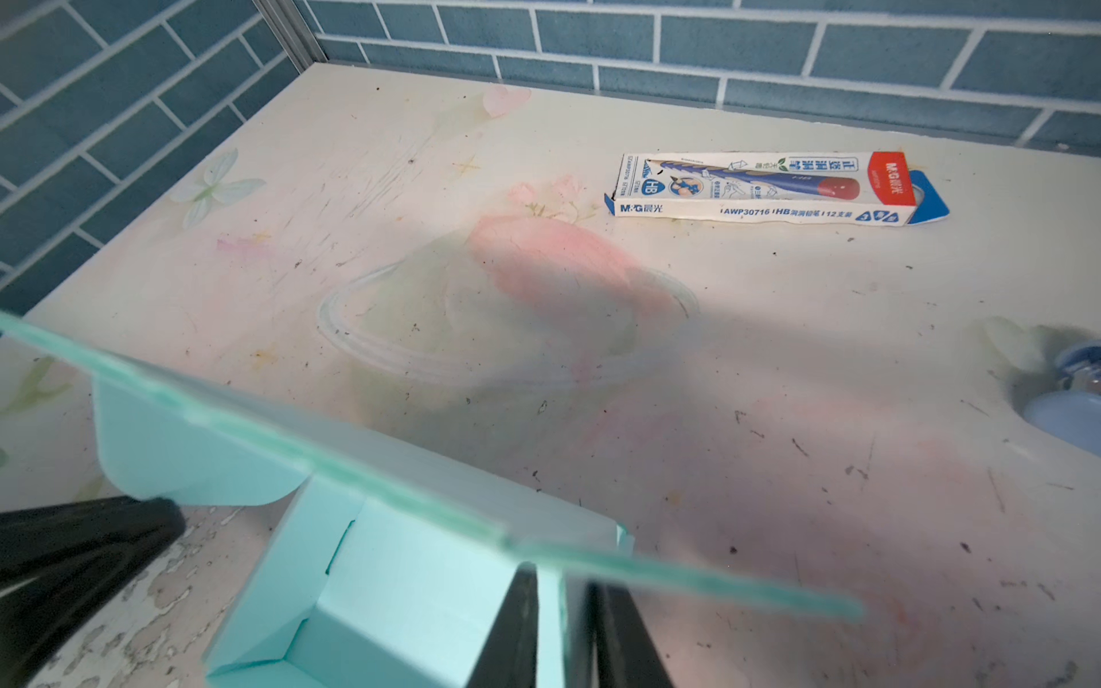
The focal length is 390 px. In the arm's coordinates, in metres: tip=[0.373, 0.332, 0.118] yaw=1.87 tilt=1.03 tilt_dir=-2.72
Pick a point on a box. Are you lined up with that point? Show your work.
Box: at (731, 187)
Going straight down, the gripper lands at: (555, 581)
Gap right in the image ≈ 0.106 m
Gap up in the image ≈ 0.226 m
Image right, in the arm's axes = (cos(yaw), sin(yaw)) = (cos(1.87), sin(1.87)) = (-0.295, 0.956)
Image up, in the arm's axes = (-sin(yaw), cos(yaw)) = (-0.956, -0.295)
Move = gap right × image right + gap up × image up = 0.106 × (-0.295, 0.956) + 0.226 × (-0.956, -0.295) = (-0.247, 0.035) m
New position = tip + move = (0.373, 0.332) + (-0.247, 0.035) = (0.126, 0.367) m
Distance to move = √((-0.247)² + 0.035²) = 0.249 m
Lined up (within 0.02 m)? 0.249 ≥ 0.02, so no
